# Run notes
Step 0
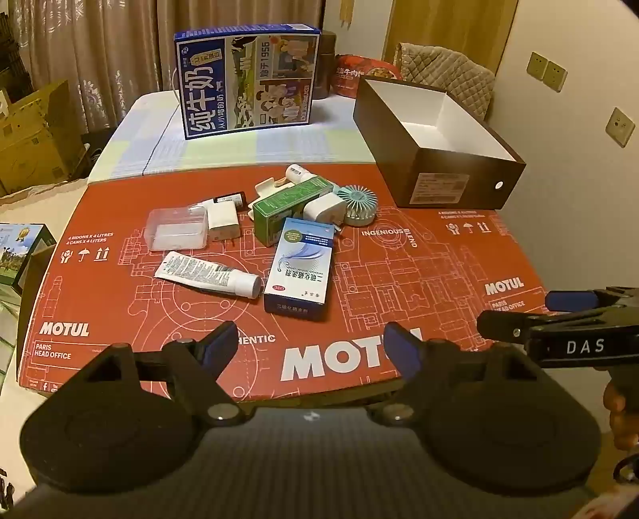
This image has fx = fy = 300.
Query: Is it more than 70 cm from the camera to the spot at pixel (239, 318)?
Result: No
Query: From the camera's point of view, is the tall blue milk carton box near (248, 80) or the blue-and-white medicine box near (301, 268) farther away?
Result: The farther one is the tall blue milk carton box.
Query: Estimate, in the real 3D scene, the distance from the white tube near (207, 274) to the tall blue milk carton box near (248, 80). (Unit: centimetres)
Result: Roughly 39.4 cm.
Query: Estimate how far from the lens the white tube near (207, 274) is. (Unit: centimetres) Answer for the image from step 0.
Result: Its depth is about 33.9 cm.
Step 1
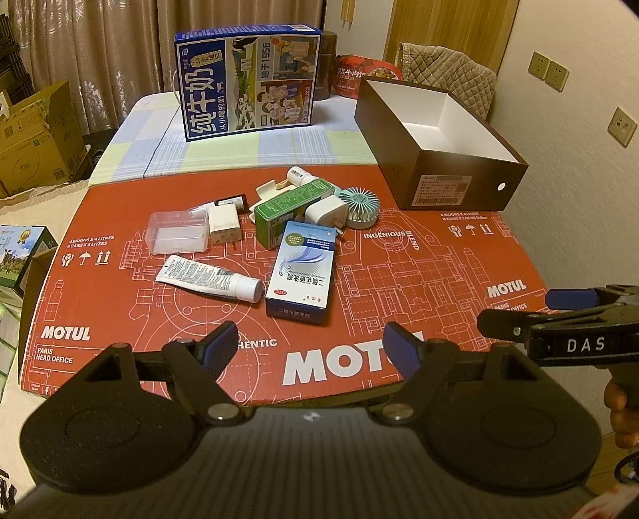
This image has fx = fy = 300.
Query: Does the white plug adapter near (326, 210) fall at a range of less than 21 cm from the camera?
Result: No
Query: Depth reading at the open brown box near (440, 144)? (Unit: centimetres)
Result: It's 64.5 cm away.
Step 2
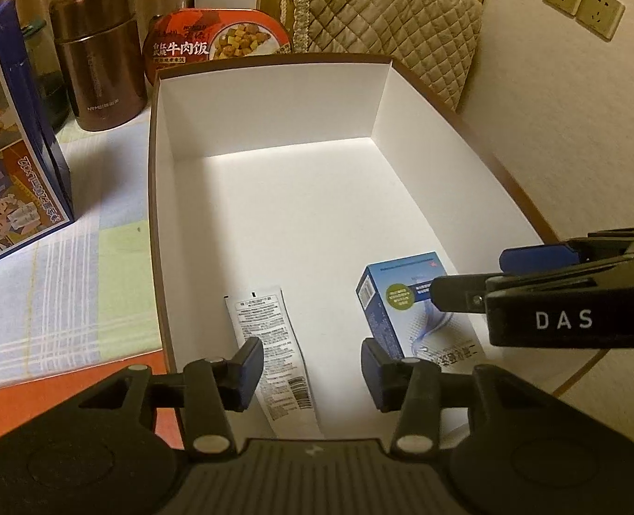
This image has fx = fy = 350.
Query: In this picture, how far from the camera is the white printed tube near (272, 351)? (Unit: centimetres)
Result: Around 24.0 cm.
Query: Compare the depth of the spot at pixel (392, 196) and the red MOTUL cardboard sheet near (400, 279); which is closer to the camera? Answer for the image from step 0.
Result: The red MOTUL cardboard sheet near (400, 279) is closest.
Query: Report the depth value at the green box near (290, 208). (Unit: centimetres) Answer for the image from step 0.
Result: It's roughly 37.4 cm from the lens.
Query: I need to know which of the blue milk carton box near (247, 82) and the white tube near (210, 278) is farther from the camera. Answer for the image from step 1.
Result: The blue milk carton box is farther.
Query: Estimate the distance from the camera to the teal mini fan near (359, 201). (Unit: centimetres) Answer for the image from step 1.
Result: The depth is 42.1 cm.
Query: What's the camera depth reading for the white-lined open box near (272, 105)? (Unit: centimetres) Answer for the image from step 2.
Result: The white-lined open box near (272, 105) sits about 32.8 cm away.
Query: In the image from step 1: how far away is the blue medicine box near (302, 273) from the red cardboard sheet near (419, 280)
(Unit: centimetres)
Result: approx 16.7 cm
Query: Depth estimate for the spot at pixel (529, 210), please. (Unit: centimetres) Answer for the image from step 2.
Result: Maybe 21.8 cm.
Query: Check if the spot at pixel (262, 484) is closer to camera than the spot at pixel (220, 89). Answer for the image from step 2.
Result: Yes
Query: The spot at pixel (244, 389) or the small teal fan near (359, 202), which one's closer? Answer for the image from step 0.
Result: The closer one is the spot at pixel (244, 389).
